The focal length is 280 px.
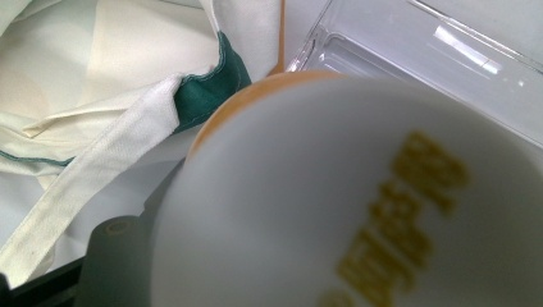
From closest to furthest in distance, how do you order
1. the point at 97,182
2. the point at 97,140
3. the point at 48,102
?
1. the point at 97,140
2. the point at 97,182
3. the point at 48,102

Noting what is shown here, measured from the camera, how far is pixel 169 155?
0.21 metres

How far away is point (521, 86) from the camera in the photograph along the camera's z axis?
22.2 cm

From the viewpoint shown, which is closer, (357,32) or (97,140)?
(97,140)

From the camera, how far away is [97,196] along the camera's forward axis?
25.3 centimetres

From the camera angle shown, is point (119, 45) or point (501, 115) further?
point (119, 45)

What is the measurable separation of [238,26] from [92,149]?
0.11 m

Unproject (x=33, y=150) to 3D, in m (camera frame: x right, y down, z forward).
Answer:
(-0.151, -0.002, 0.175)

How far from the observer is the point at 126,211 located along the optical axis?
25.1cm

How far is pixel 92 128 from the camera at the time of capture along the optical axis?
19.3 centimetres

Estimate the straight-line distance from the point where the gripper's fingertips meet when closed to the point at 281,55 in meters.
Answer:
0.10

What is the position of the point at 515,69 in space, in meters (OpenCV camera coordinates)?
(0.196, -0.067, 0.222)

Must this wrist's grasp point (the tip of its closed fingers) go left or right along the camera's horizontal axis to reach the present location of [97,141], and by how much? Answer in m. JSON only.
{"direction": "left", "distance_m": 0.101}

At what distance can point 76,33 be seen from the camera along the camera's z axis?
25.0 cm

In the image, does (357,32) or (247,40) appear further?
(357,32)

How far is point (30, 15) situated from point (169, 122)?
226 mm

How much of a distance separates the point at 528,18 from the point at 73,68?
1.260 ft

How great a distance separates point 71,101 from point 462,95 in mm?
341

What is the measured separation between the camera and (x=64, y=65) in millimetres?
252

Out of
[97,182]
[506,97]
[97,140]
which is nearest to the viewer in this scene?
[97,140]

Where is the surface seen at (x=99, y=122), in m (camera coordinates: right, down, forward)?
(-0.119, -0.021, 0.191)

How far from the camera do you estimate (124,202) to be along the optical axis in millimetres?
251

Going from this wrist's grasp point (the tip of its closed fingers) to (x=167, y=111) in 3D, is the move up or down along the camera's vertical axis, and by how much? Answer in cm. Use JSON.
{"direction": "up", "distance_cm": 2.8}

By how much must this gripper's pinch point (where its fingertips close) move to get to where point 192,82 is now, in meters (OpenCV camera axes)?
(-0.049, -0.043, 0.031)

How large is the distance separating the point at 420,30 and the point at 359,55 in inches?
2.12

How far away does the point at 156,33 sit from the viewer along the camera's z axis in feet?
0.80

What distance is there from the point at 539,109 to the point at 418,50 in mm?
106
